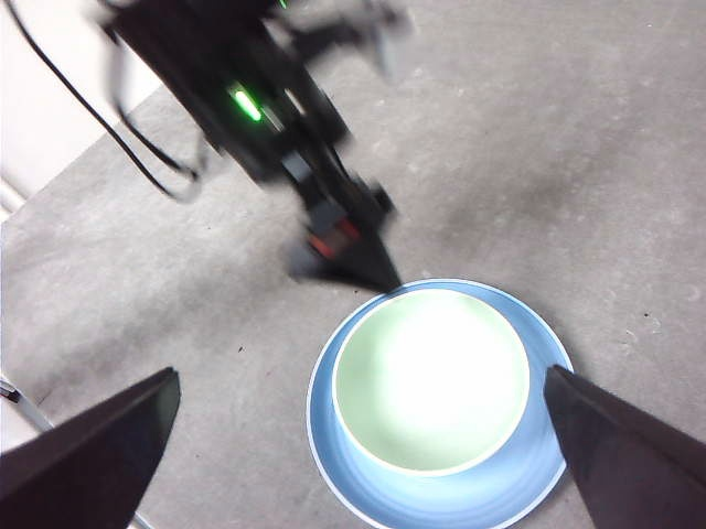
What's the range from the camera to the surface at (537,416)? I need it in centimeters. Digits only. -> 36.3
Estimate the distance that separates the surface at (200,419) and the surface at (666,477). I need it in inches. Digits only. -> 16.4
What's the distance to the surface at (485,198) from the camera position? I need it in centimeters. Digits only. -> 50.0
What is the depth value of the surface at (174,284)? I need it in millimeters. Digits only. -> 545
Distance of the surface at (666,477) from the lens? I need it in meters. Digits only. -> 0.080
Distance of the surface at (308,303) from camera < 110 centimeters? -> yep
